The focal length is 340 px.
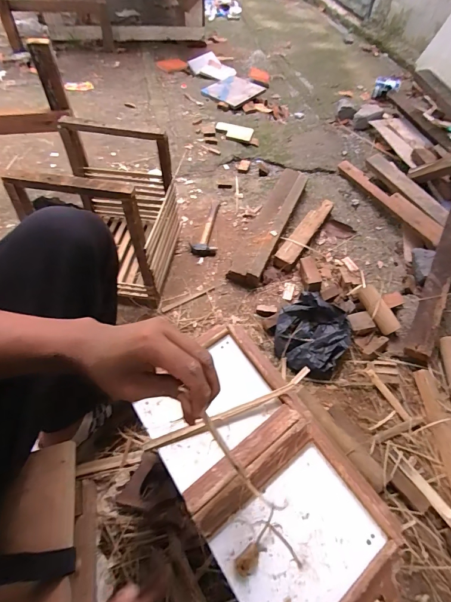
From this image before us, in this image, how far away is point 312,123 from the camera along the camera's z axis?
63.10 inches

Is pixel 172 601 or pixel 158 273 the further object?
pixel 158 273

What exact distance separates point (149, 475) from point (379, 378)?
1.845 ft

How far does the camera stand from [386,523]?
44.2 centimetres

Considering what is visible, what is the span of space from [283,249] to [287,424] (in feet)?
2.15

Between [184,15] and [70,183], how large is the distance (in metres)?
2.19

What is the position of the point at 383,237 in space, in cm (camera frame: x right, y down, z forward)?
(55.7, -23.0, 114.6)

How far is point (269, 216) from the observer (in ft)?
3.64

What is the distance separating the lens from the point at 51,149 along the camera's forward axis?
1.39m

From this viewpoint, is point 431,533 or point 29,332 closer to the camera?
point 29,332

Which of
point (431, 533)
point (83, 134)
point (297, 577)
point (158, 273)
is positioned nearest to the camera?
point (297, 577)

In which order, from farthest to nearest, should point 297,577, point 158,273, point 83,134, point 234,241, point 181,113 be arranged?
point 181,113 → point 83,134 → point 234,241 → point 158,273 → point 297,577

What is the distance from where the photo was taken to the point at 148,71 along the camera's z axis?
5.952ft

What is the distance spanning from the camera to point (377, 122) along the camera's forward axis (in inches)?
61.20

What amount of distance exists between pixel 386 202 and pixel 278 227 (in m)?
0.47

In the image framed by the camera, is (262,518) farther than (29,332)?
Yes

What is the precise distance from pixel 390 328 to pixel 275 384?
1.647 feet

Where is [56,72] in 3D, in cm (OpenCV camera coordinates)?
(-49.5, -67.7, 94.4)

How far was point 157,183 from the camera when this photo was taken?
0.96 metres

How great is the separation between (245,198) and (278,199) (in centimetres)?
14.2

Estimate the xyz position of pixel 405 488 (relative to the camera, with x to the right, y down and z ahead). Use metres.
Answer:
(0.365, 0.369, 0.717)

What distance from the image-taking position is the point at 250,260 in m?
0.99

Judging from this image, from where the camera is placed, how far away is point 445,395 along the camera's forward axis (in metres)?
0.81
